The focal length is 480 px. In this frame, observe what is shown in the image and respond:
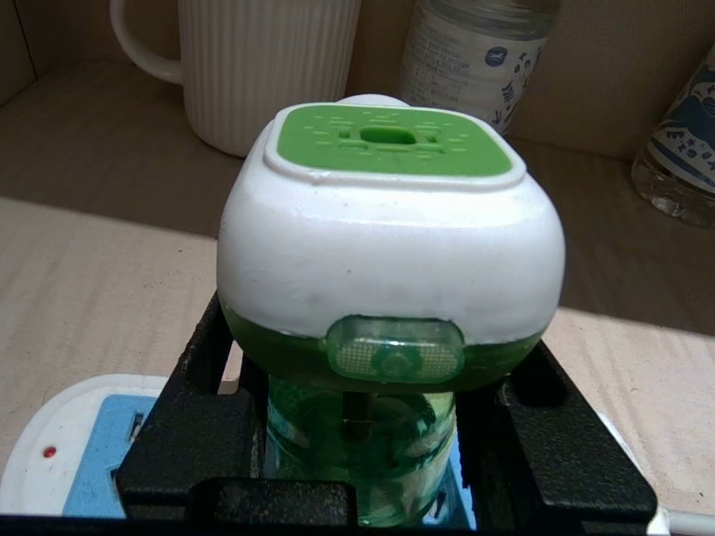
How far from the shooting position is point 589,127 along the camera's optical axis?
0.325 meters

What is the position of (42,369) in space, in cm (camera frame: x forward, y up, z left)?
(16.6, -3.7, 11.5)

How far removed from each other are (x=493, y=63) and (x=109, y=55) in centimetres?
24.3

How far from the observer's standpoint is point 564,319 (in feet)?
0.730

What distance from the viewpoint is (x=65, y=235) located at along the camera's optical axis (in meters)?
0.215

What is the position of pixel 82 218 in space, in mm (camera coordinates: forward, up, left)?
(224, 24, 134)

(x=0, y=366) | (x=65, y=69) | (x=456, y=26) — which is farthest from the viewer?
(x=65, y=69)

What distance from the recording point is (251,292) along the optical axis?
0.217 ft

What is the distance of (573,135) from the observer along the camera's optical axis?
32.9 centimetres

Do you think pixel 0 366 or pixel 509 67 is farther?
pixel 509 67

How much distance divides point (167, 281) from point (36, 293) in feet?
0.174

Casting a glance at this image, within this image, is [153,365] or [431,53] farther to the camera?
[431,53]

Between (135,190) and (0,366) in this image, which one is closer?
(0,366)

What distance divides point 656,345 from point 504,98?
132mm

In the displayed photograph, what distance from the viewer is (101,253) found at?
212 millimetres

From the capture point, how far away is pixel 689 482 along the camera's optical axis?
17.7cm

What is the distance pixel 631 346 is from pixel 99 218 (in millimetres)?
251

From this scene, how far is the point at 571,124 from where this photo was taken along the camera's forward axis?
325 millimetres

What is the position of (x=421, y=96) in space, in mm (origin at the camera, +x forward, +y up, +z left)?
(249, 88, -32)

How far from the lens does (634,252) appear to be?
268 mm

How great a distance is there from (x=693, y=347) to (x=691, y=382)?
0.021m

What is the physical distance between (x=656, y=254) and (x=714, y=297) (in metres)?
0.033

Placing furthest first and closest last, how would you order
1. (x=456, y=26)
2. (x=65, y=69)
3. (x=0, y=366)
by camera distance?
(x=65, y=69), (x=456, y=26), (x=0, y=366)
